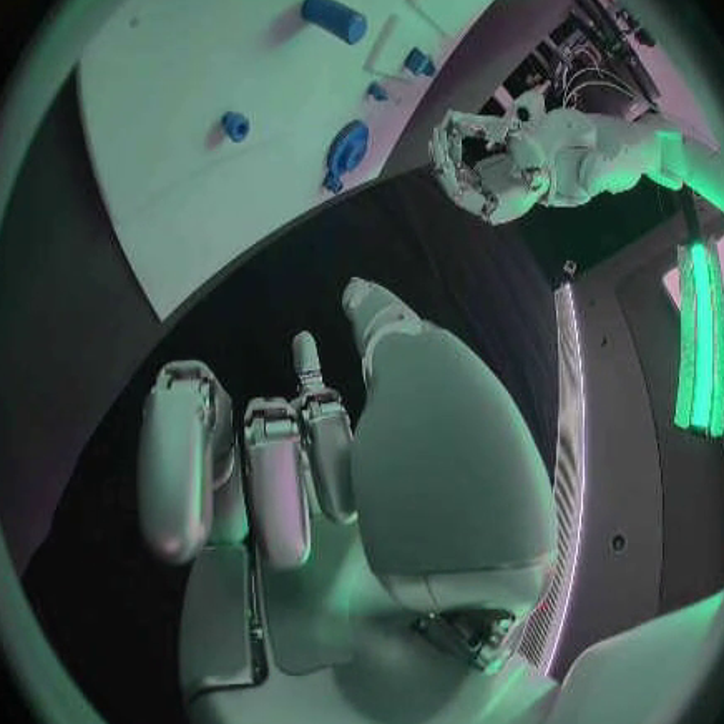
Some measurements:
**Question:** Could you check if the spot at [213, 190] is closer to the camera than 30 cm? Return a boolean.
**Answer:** true

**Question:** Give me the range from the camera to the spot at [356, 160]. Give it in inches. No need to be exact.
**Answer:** 9 in

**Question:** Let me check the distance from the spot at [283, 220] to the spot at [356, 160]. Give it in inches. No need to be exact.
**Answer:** 4 in

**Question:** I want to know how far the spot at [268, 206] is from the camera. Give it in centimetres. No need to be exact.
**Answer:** 20 cm

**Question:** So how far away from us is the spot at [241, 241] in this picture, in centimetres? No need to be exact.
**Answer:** 21 cm

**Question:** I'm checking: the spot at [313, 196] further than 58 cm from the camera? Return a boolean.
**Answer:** false

